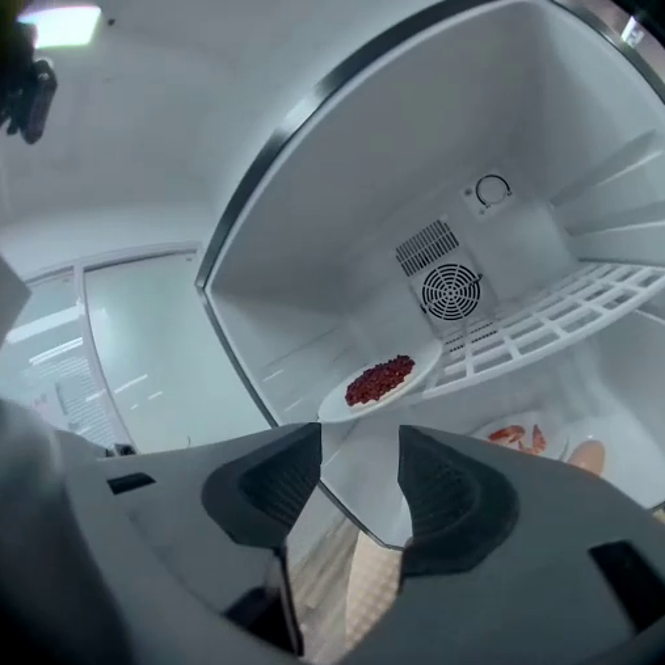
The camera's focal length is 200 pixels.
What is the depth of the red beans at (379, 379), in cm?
21.5
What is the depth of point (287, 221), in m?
0.160
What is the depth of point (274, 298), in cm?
25.2
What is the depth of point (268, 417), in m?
0.201
